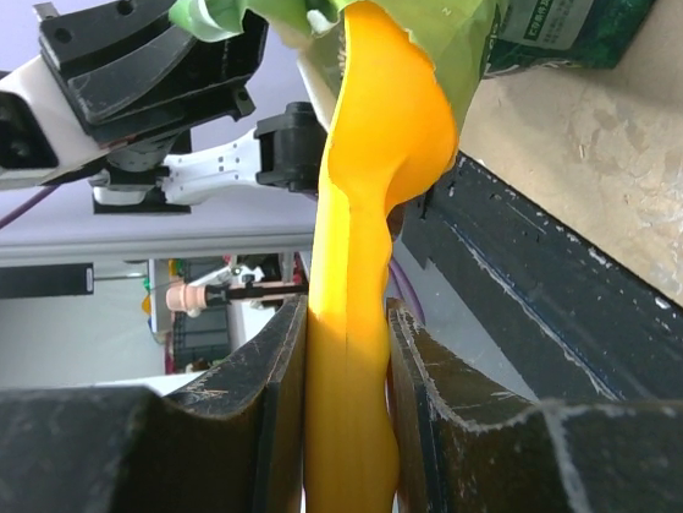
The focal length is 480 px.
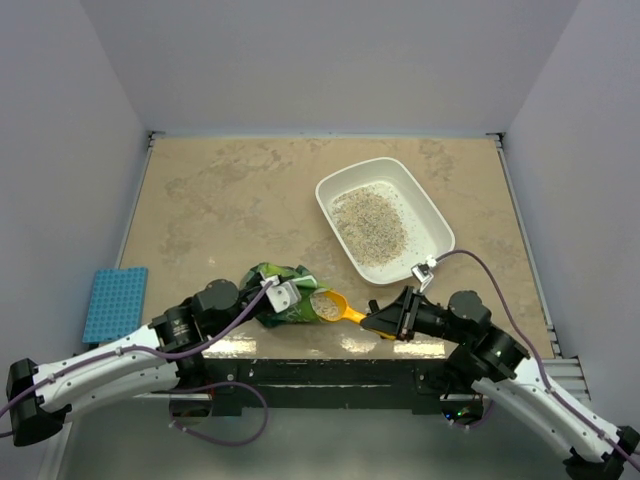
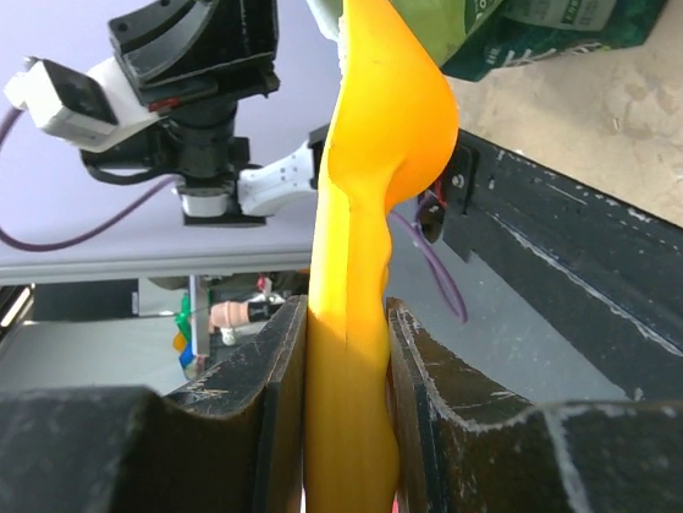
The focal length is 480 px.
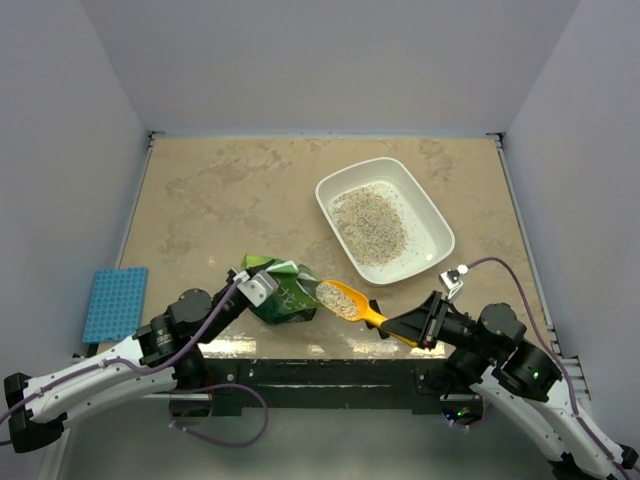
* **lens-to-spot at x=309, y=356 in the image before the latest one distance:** 0.117 m
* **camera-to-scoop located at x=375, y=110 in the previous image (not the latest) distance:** 0.154 m
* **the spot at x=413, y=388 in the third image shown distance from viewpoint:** 0.080 m
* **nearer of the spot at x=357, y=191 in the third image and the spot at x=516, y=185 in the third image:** the spot at x=357, y=191 in the third image
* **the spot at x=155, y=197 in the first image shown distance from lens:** 0.630 m
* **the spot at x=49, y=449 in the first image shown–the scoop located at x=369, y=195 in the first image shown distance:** 0.121 m
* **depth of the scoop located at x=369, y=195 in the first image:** 0.146 m
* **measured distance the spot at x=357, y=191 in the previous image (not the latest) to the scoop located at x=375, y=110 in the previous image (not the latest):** 0.029 m
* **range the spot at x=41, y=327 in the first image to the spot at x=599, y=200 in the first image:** 3.749 m
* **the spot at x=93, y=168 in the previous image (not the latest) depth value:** 0.401 m
